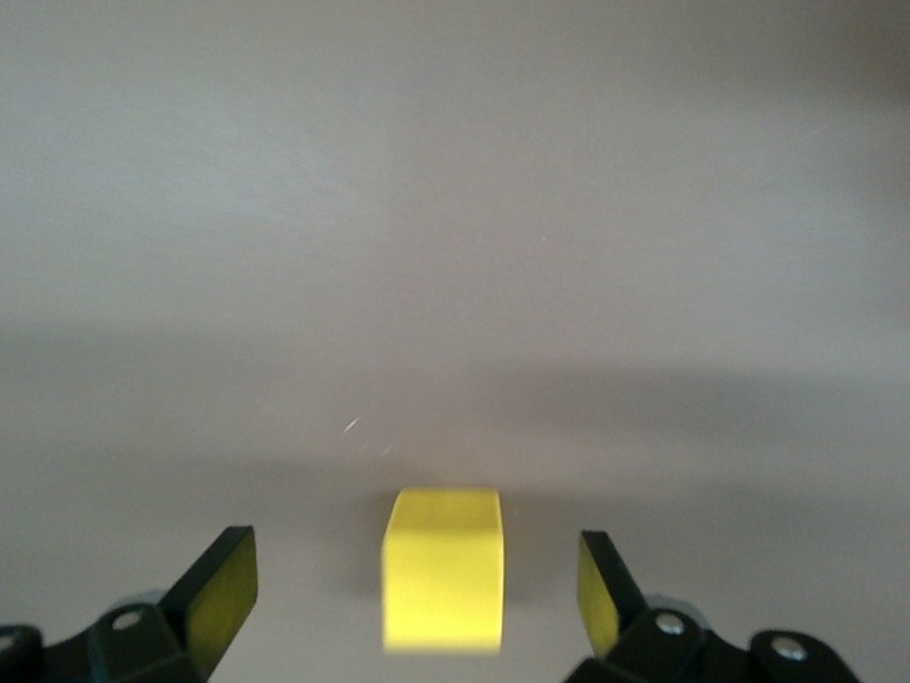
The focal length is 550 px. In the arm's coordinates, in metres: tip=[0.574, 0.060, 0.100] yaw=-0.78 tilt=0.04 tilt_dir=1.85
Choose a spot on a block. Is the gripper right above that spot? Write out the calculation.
Block: at (444, 548)
Where the gripper would land: (441, 447)
Error right in the image ~ 0.003 m
Error up in the image ~ -0.029 m
Image right, in the arm's axes = (cos(yaw), sin(yaw)) = (cos(-0.78), sin(-0.78)) = (0.711, -0.703)
Image up, in the arm's axes = (-sin(yaw), cos(yaw)) = (0.703, 0.711)
Move = error right * image right + error up * image up = 0.003 * (0.711, -0.703) + (-0.029) * (0.703, 0.711) = (-0.018, -0.023) m
New position = tip + move = (0.574, 0.060) + (-0.018, -0.023) = (0.556, 0.037) m
Length of the move = sqrt((-0.018)**2 + (-0.023)**2) = 0.029 m
Lined up (within 0.02 m)? 0.029 >= 0.02, so no
